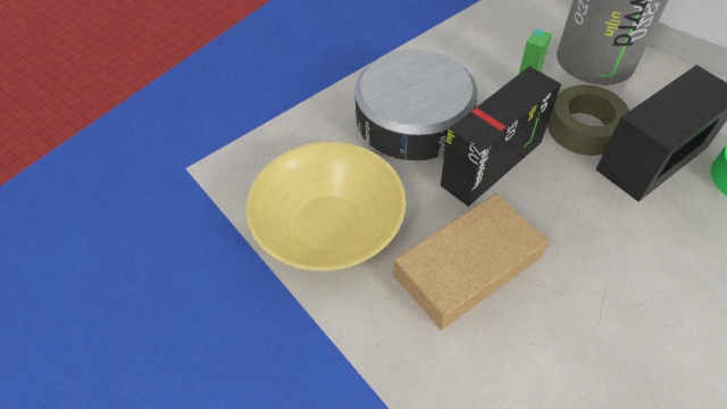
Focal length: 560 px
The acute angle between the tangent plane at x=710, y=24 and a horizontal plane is 0°.
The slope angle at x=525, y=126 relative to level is 90°.
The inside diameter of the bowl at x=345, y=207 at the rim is 3.6 inches.
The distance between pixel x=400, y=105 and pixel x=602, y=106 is 5.9 inches.
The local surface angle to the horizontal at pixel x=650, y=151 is 90°.
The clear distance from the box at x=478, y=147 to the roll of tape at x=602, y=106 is 0.4 inches.
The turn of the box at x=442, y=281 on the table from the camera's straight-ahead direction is 56°.
